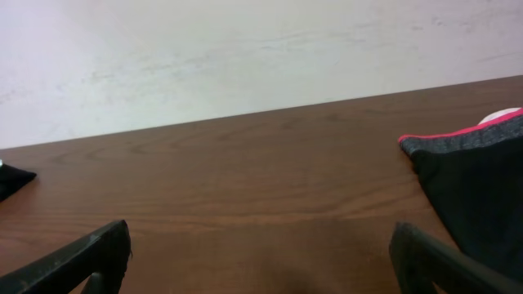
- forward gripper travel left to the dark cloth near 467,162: 23 centimeters.
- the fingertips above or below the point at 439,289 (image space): Above.
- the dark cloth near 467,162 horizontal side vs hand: Right.
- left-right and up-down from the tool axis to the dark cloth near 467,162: 27 centimeters right, then 9 centimeters down.
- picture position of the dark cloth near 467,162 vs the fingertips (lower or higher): Higher.
